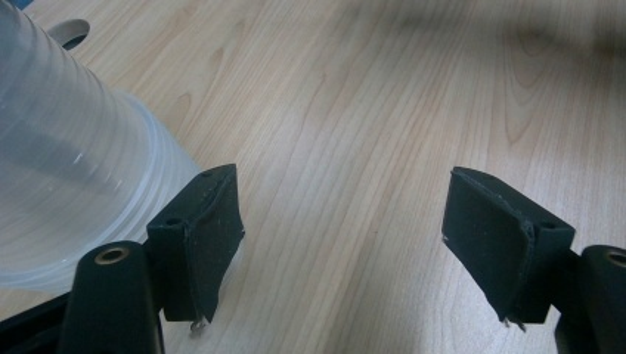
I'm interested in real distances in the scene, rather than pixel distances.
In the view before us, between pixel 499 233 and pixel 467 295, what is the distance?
0.091 metres

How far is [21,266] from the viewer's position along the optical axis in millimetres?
87

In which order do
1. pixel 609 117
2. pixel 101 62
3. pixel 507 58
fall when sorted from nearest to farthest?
pixel 609 117 < pixel 507 58 < pixel 101 62

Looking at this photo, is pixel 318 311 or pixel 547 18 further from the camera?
pixel 547 18

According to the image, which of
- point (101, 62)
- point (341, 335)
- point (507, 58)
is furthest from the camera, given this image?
point (101, 62)

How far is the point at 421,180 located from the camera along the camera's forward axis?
7.23 inches

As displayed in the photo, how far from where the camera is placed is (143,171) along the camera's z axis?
0.100 m

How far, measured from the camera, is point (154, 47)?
0.275 m

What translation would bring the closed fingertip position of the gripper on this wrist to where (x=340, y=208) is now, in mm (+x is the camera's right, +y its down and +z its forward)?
(6, 12, 70)

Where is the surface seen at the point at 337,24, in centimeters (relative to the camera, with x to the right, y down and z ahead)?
(2.1, -12.3, 25.7)

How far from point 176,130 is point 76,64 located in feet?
0.471

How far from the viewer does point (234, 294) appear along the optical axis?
0.168m

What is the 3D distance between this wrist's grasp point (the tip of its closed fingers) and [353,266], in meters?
0.068

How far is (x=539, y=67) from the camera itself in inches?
8.28

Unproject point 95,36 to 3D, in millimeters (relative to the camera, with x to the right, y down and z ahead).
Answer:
(-202, -131, 295)

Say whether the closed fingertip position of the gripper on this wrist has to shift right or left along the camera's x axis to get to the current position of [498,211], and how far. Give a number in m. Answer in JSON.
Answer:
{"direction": "right", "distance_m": 0.035}

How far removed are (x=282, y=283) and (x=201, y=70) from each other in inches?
7.09

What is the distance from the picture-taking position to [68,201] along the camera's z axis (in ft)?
0.274

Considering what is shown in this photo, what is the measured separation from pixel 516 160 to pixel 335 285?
0.125 metres

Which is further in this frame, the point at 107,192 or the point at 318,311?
the point at 318,311

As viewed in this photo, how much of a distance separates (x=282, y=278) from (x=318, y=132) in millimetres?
94

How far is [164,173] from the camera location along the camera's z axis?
108mm

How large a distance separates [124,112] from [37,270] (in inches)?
2.02

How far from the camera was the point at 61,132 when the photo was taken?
0.256 feet

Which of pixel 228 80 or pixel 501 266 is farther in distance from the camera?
pixel 228 80

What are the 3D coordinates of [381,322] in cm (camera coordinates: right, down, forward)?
(3.3, 6.9, 15.2)

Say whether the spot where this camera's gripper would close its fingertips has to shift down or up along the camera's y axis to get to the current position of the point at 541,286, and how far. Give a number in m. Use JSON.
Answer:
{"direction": "down", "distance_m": 0.018}
